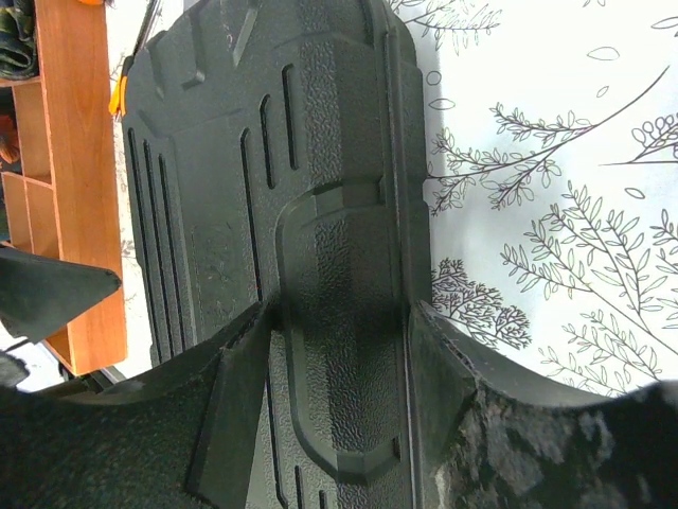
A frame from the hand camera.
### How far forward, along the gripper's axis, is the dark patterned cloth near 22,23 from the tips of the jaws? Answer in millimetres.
243

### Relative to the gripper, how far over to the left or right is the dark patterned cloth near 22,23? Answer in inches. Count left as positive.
9

